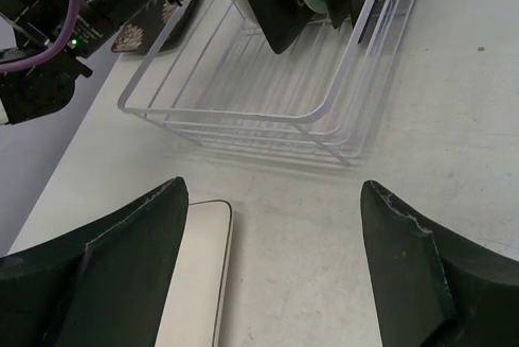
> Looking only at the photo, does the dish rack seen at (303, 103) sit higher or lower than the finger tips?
higher
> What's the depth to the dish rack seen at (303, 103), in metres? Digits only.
0.507
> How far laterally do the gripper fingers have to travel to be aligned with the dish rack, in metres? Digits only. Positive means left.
-0.020
